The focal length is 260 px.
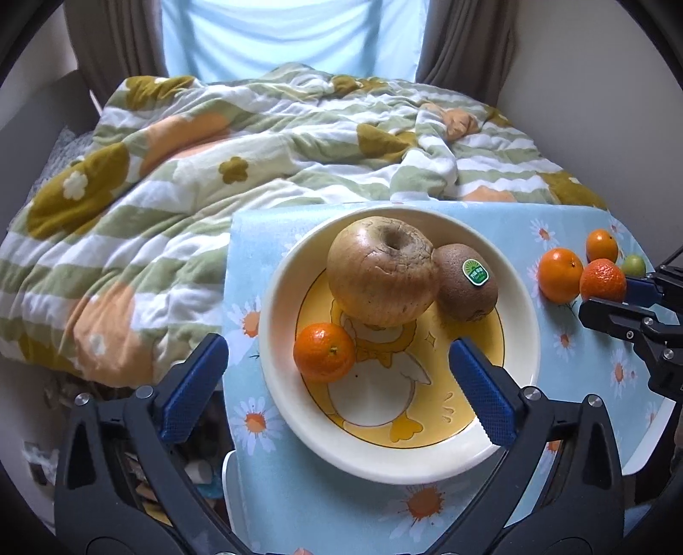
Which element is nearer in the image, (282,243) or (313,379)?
(313,379)

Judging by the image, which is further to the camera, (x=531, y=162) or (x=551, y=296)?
(x=531, y=162)

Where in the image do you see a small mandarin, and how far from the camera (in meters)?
[324,351], 0.139 meters

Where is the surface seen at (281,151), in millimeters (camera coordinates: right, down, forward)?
(-130, -242, 540)

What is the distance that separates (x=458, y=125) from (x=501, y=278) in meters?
0.748

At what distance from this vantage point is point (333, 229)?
0.194 m

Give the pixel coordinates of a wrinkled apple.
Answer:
[381, 271]

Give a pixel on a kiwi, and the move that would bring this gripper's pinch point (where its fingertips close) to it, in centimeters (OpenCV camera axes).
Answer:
(467, 281), offset (8.8, -2.1, 3.5)

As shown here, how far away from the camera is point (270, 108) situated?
653 millimetres

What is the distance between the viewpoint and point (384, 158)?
59.0 centimetres

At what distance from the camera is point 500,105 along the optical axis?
1031 mm

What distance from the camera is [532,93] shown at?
2.572 feet

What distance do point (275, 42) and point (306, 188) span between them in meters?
1.022

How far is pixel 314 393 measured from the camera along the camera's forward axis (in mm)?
151

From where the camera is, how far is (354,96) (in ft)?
2.709

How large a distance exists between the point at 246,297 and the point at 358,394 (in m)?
0.110

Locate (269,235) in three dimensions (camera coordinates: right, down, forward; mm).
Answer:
(-63, -23, 231)

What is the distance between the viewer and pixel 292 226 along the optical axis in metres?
0.238

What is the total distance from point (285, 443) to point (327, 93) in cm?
98.7

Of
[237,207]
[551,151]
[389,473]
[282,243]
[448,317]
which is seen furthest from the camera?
[551,151]
